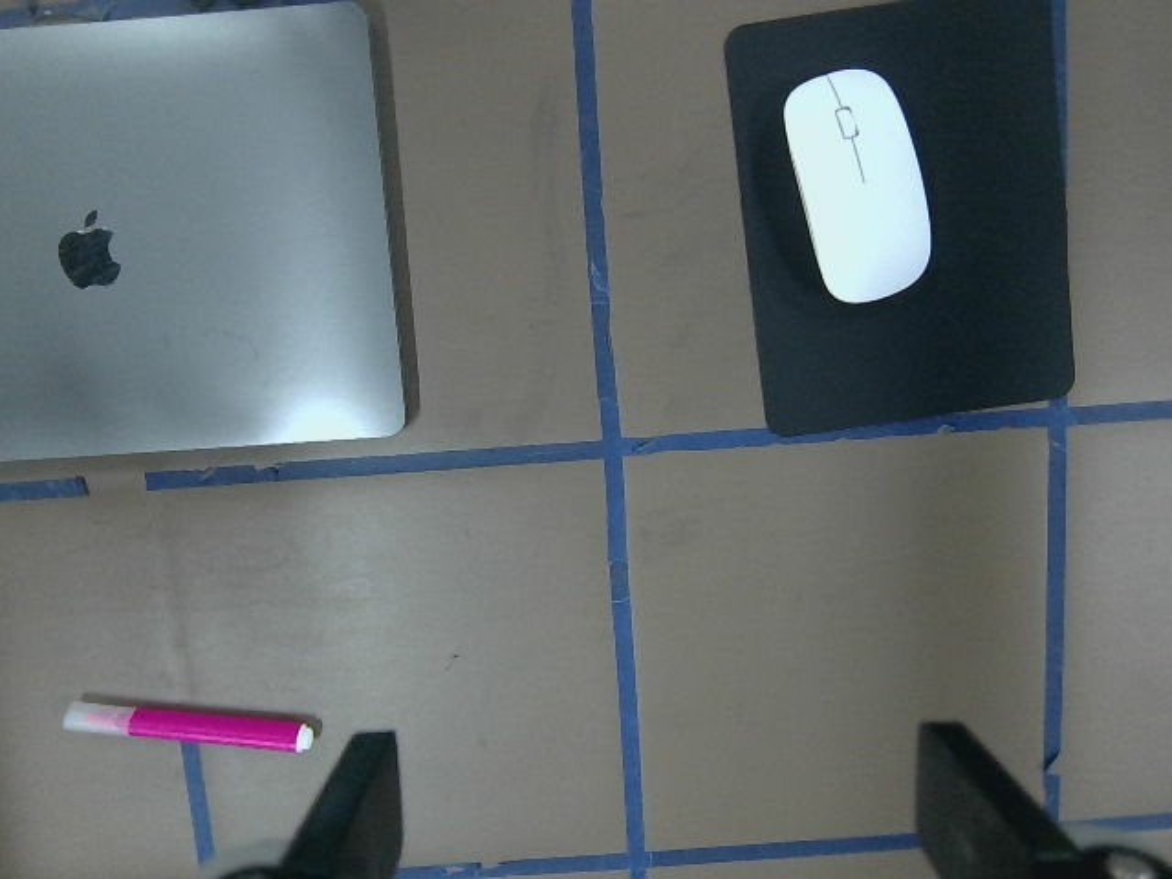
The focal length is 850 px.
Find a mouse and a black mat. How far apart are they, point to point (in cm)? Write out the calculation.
Mouse: pixel (859, 185), depth ≈ 40.8 cm
Black mat: pixel (989, 348), depth ≈ 44.5 cm
Difference across the image ≈ 11.0 cm
Depth difference = 44.5 − 40.8 = 3.7 cm
Total distance = √(difference across the image² + depth difference²) = √(11.0² + 3.7²) = 11.6 cm
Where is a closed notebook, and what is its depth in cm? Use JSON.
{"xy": [200, 238], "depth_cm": 42.9}
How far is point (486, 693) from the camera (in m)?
0.472
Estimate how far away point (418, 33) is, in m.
0.421
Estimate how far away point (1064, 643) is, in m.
0.470
